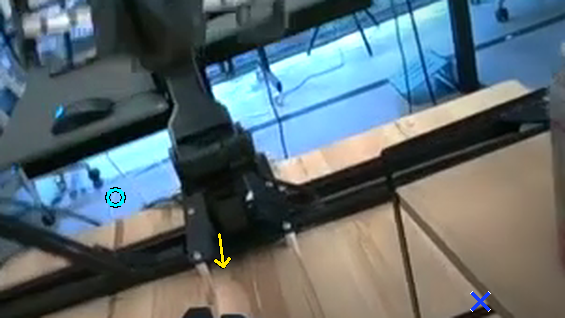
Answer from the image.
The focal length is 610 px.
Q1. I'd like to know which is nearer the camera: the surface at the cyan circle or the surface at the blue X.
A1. surface at the blue X

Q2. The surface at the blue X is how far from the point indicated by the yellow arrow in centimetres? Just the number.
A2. 27.9

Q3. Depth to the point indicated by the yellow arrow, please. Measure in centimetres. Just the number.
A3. 69.7

